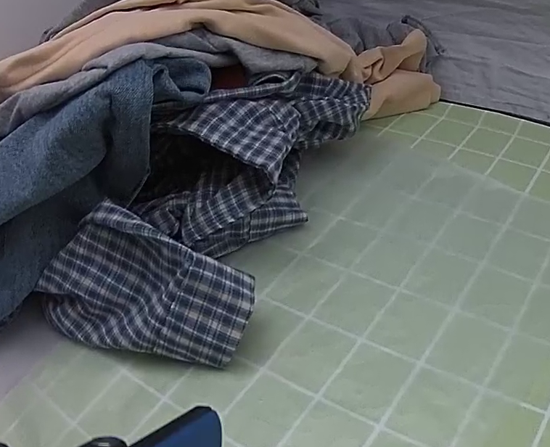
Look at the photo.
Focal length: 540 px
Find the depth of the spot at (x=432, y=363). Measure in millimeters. About 283 mm.
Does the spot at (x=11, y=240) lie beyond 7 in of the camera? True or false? True
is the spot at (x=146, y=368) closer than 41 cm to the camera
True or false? True
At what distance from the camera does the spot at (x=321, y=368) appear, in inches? I'd estimate 11.6 in.
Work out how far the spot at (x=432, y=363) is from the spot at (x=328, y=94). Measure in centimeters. roughly 23.8 cm
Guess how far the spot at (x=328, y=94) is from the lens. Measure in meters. It's roughly 0.430 m from the lens.
